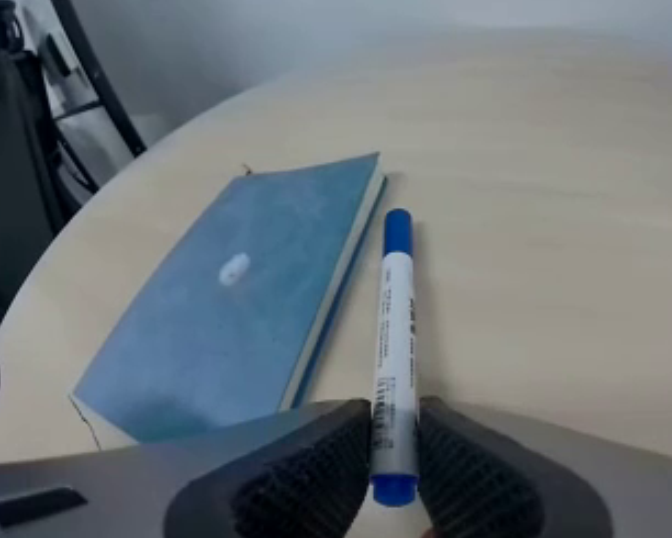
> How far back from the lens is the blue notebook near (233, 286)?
20.0 centimeters from the camera.
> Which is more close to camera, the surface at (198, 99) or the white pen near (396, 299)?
The white pen near (396, 299), I think.
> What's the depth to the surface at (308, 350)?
Roughly 15.8 centimeters.
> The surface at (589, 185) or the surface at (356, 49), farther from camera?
It's the surface at (356, 49).
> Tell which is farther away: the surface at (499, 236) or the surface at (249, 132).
The surface at (249, 132) sits farther back.
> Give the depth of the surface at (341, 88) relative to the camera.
The camera is 43.8 centimeters from the surface at (341, 88).
